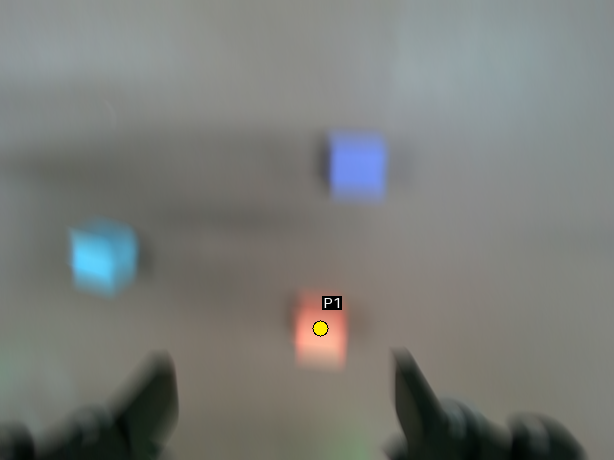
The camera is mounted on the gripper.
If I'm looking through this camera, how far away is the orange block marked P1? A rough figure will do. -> 51 centimetres
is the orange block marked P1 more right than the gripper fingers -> yes
